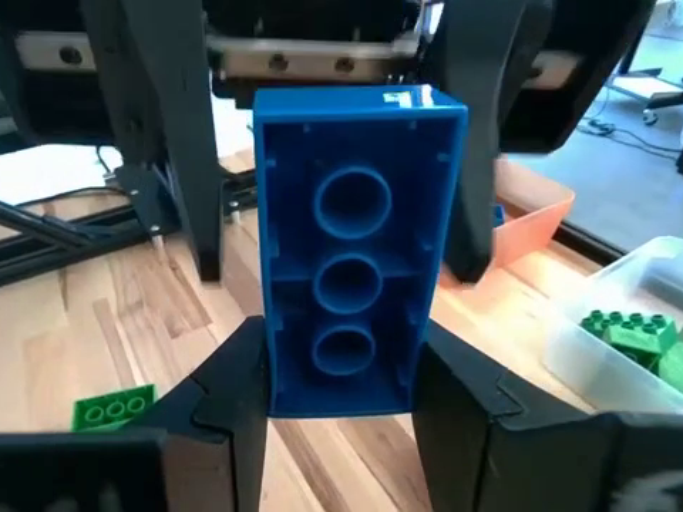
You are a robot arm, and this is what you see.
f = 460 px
**Length of the blue block?**
Around 66 mm, longest side.

**What's the blue block's width?**
About 33 mm, judging by the image.

